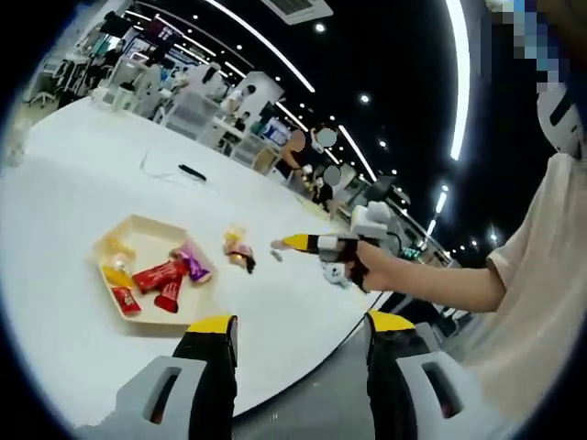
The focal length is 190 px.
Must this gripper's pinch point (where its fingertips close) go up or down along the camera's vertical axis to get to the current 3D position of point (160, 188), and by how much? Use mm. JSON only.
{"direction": "up", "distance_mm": 145}

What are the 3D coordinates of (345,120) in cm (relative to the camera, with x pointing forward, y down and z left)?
(461.3, -281.6, -131.1)

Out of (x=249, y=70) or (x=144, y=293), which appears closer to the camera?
(x=144, y=293)

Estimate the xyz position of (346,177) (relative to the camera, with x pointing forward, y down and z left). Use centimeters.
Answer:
(533.7, -135.3, -141.4)

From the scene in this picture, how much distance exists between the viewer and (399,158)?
13.972 feet

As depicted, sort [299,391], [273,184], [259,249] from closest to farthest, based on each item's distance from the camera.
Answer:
[299,391] < [259,249] < [273,184]

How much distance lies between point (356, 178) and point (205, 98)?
4633 millimetres

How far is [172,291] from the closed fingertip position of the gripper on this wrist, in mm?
209

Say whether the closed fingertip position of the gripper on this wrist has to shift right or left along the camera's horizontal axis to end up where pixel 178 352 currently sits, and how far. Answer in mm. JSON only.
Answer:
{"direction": "left", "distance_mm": 49}

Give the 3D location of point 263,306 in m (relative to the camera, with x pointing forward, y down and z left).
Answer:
(0.366, 0.166, 0.067)

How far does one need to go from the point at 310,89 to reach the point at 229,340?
4996mm

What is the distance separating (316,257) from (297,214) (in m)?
0.41

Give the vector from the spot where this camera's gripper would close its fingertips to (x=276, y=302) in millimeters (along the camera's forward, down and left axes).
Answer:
(278, 122, 42)

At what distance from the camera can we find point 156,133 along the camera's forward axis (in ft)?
2.10

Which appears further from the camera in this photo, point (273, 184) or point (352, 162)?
point (352, 162)

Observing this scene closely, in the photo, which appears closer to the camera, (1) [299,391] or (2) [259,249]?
(1) [299,391]

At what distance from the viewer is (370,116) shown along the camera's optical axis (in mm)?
3767

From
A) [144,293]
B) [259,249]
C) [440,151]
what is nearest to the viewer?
[144,293]

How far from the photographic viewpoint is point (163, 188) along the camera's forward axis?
1.387ft

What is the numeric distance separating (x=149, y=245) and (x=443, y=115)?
3.68 meters

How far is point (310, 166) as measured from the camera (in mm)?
1743

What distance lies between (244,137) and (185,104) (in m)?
1.63

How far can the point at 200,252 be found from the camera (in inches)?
12.64

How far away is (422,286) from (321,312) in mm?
297

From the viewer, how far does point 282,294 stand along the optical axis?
1.456ft

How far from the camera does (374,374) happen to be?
60 millimetres

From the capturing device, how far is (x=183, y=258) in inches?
11.24
